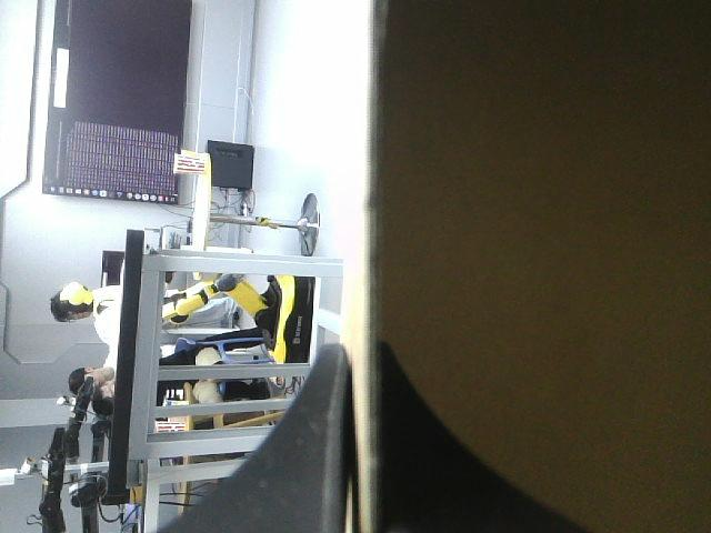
Checking: how far is pixel (38, 172) from my camera right now?
Answer: about 5.09 m
What's the camera depth reading for pixel (170, 74)?
Answer: about 5.41 m
How far is pixel (54, 50) from where the picture was taken?
Answer: about 5.10 m
Between pixel (132, 449) and pixel (280, 126), what's closest to the camera?
Answer: pixel (132, 449)
What's the camera's distance to pixel (94, 27)?
Answer: about 5.20 m
What distance is pixel (239, 303) from the camera at?
Answer: about 3.55 m
